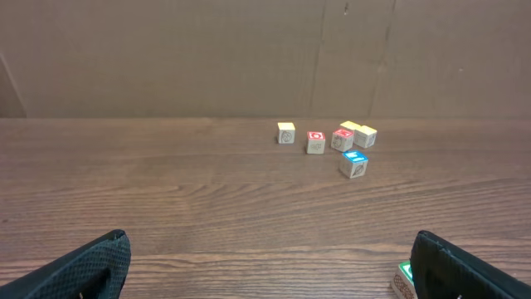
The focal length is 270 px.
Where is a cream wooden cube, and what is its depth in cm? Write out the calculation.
Pixel: (316, 136)
Opposite edges: (315, 153), (316, 132)
Span in the image = sqrt((316 - 315)^2 + (153 - 132)^2) = 21 px
Real span: about 3.7 cm
Distance from the camera = focal length * real span / span in the image = 270 * 3.7 / 21 = 47.6 cm
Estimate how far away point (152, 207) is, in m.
0.350
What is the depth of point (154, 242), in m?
0.301
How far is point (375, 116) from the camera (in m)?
0.651
